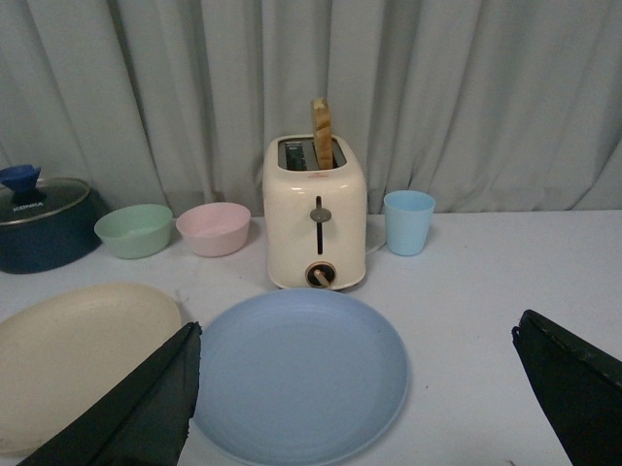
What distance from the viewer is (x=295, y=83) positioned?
0.586 metres

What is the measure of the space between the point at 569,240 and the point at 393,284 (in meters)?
0.338

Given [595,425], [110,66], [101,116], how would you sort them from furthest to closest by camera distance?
[101,116] > [110,66] > [595,425]

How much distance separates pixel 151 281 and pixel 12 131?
0.346 metres

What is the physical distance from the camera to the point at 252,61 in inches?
22.29

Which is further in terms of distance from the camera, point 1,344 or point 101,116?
point 101,116

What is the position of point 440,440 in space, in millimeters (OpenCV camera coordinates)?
(115, 181, 343)

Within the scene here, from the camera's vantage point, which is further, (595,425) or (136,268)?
(136,268)

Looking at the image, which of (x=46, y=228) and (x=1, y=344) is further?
(x=46, y=228)

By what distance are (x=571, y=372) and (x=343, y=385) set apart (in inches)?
13.22

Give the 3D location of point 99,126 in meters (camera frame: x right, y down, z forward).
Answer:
(-0.333, -0.175, 0.604)

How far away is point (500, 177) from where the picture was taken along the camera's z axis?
0.678 m

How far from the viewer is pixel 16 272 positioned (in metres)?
0.582

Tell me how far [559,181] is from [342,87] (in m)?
0.429

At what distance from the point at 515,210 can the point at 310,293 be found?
0.475 meters

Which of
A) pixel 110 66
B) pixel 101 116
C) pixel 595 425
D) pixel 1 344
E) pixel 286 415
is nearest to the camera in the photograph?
pixel 595 425

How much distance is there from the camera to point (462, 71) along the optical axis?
0.563 metres

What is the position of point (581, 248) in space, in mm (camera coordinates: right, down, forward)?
(439, 17, 623)

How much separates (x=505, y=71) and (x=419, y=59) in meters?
0.140

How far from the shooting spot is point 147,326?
47.1 centimetres

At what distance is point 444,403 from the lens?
37.6 centimetres

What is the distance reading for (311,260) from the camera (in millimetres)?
483

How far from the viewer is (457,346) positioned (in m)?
0.442
